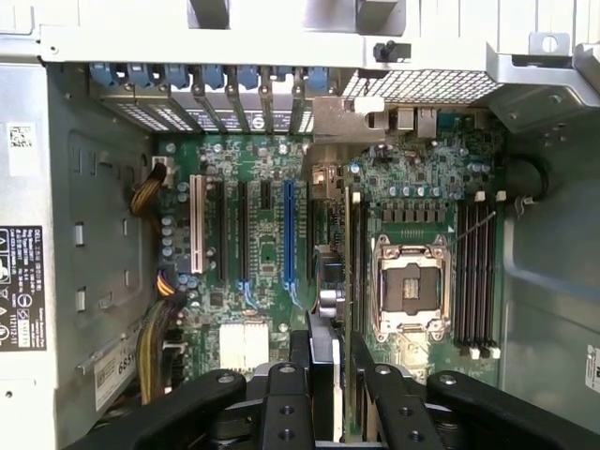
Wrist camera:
Q: How far does the point at (403, 174) lie from the point of view of this shot?
[A] 22.2 cm [B] 14.4 cm [C] 34.2 cm
A: [C] 34.2 cm
Q: How far does the point at (275, 241) lie from the point of view of this shot?
[A] 90.2 cm [B] 33.8 cm [C] 55.2 cm [D] 20.7 cm
A: [B] 33.8 cm
Q: How far does the point at (362, 290) lie from the point of view of this shot?
[A] 76.9 cm [B] 34.4 cm [C] 23.0 cm [D] 51.4 cm
A: [B] 34.4 cm
Q: How far does the point at (362, 46) lie from the point of view of this shot?
[A] 13.1 cm [B] 18.6 cm
A: [B] 18.6 cm
Q: How far does the point at (57, 263) lie from the point of view of this shot?
[A] 5.3 cm [B] 12.5 cm [C] 8.1 cm [D] 19.2 cm
A: [D] 19.2 cm
Q: How far does the point at (55, 406) lie from the point of view of this shot?
[A] 19.5 cm [B] 10.1 cm [C] 37.9 cm
A: [A] 19.5 cm
Q: Can you tell how far the point at (515, 323) is from the camera?
[A] 8.1 cm [B] 16.6 cm [C] 34.0 cm
A: [C] 34.0 cm
